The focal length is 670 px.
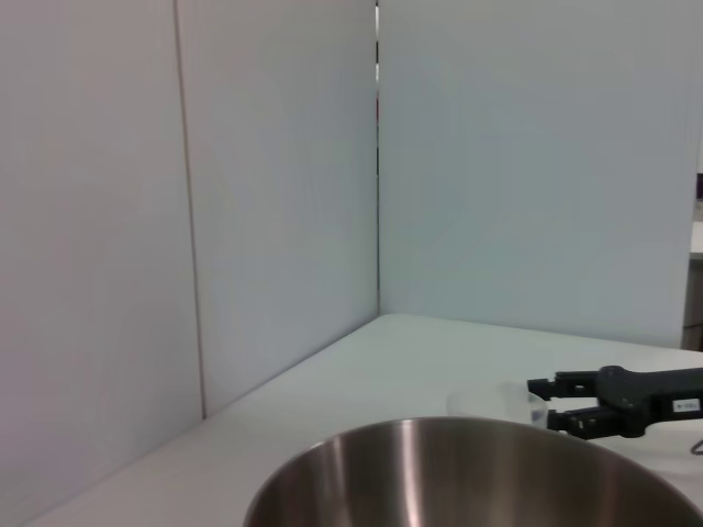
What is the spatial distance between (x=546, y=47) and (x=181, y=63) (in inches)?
17.88

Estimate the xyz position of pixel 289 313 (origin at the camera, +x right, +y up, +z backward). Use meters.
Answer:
(-0.062, -0.054, -0.759)

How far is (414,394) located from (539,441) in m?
0.278

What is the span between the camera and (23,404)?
0.470 m

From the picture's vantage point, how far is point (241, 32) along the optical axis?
63.7cm

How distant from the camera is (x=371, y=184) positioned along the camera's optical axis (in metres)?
0.920

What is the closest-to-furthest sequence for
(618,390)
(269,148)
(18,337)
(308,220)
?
(18,337) < (618,390) < (269,148) < (308,220)

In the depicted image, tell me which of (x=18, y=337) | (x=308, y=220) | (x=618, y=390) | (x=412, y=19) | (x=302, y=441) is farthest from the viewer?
(x=412, y=19)

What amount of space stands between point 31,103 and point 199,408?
0.313 meters

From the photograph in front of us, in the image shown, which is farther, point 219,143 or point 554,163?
point 554,163

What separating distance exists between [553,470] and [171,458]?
318 mm

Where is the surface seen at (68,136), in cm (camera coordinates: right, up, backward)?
(-19.5, 9.2, -47.8)

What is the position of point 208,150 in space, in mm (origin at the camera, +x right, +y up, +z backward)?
(-123, 105, -609)

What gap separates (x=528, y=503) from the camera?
1.352ft

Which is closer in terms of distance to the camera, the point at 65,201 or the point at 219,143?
the point at 65,201

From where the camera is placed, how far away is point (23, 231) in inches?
17.96

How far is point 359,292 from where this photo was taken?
920 mm

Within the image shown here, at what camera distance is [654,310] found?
817mm

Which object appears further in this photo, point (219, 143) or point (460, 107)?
point (460, 107)

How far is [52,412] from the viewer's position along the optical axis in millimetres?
490

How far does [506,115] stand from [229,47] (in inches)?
14.99

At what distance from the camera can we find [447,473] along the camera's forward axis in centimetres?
43.0

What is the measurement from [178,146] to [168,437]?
257mm
